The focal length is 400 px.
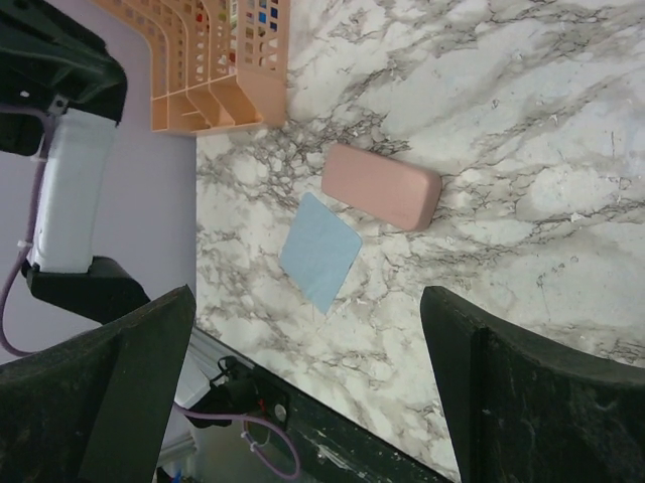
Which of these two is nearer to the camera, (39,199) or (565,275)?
(565,275)

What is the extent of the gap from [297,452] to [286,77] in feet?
1.993

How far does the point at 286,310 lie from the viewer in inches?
25.87

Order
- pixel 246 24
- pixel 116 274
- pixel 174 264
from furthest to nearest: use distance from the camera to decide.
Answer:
1. pixel 174 264
2. pixel 246 24
3. pixel 116 274

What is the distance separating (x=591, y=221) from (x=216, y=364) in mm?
743

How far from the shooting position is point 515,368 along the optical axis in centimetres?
7.9

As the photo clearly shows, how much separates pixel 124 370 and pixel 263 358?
647mm

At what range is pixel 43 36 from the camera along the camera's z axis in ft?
0.956

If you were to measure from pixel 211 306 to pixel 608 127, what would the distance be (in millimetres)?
745

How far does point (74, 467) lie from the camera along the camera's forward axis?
0.077 meters

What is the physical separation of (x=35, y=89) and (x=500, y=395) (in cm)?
40.3

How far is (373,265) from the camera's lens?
0.516 m

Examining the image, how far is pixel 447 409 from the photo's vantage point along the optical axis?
12.1cm

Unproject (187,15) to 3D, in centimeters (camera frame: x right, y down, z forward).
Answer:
(-22.9, -38.3, 66.0)

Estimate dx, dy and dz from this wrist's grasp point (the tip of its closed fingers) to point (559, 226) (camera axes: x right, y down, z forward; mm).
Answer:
(219, -33, 206)

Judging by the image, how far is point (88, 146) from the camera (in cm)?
41.7

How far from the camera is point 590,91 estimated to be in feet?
1.087

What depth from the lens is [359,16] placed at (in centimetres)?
50.6

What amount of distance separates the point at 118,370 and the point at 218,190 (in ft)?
2.410

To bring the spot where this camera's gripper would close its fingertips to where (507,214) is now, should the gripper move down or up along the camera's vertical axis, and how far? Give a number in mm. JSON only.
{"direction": "up", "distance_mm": 46}

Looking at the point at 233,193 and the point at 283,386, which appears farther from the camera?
the point at 233,193

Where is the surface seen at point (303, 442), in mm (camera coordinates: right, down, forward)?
(-33, 324, 641)

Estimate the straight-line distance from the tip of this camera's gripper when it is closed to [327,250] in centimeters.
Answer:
42.7

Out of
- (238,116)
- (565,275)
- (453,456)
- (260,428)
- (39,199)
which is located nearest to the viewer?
(565,275)

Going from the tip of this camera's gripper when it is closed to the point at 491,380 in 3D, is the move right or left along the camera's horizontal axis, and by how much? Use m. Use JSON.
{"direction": "right", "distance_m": 0.045}

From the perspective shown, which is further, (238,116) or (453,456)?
(238,116)

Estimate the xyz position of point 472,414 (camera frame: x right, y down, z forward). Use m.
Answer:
(0.038, 0.044, 0.102)
